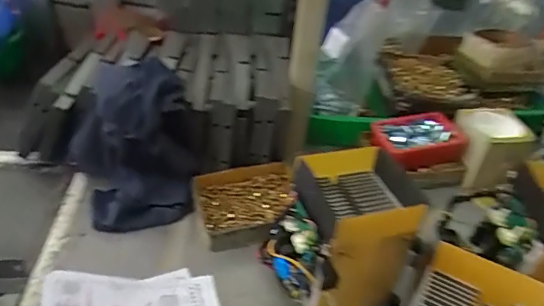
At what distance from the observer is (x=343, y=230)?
0.532 meters

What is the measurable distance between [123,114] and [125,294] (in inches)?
10.62

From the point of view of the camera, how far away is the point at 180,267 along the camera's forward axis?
2.148 ft

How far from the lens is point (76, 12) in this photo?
1.270m

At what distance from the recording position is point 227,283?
626 millimetres

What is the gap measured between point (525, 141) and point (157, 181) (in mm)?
653

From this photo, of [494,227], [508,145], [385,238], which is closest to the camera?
[385,238]

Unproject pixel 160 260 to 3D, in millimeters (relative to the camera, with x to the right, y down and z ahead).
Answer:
(-166, 159, 662)

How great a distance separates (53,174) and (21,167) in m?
0.073

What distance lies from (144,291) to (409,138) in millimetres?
507

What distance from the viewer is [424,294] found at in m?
0.458

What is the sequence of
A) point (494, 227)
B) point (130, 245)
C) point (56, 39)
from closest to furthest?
point (494, 227) < point (130, 245) < point (56, 39)

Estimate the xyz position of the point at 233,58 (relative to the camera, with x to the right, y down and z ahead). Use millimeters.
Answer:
(-73, -179, 846)

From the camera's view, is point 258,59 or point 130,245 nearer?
point 130,245

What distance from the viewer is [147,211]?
72.5 cm

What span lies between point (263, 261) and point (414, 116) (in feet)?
1.320

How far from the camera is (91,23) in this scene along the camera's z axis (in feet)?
4.084

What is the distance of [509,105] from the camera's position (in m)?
0.995

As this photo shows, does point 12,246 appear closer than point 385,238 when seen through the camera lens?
No

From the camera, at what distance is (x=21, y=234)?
72.3 centimetres

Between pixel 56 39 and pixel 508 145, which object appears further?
pixel 56 39

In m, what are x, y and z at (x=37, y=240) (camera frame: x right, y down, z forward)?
(-0.375, 0.139, 0.713)

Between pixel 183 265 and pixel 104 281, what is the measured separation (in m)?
0.115
